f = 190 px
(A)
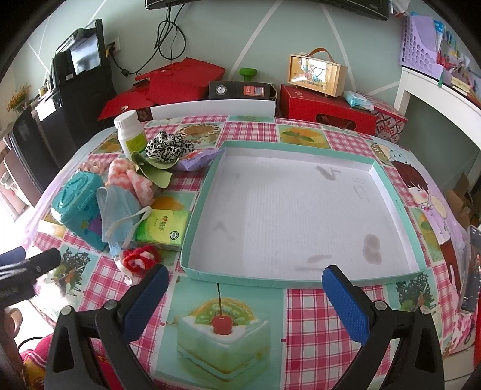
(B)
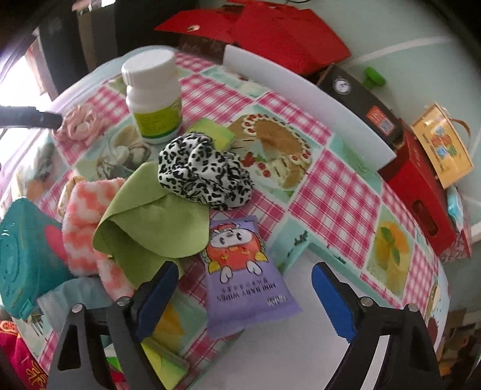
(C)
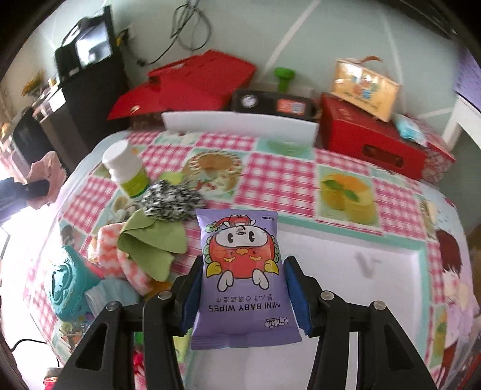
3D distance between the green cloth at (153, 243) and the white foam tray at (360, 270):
26.6 centimetres.
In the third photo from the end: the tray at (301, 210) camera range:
23.5 centimetres.
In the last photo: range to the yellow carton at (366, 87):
34.5 centimetres.
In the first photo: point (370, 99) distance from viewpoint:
52.3 centimetres.
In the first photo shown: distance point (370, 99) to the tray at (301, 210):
70.7 centimetres.
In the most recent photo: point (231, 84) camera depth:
38.7 centimetres.
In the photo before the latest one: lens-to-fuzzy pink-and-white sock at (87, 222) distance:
9.4 centimetres.
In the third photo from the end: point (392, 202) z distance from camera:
22.5 centimetres.
